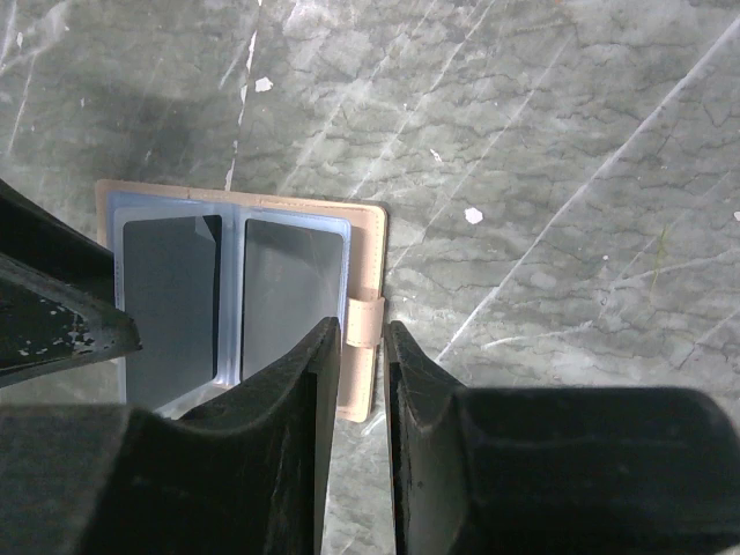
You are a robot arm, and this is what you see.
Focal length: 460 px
Operator: fingers to the tan card holder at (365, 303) how far
Reply in plain English.
Robot: About 52 millimetres from the tan card holder.
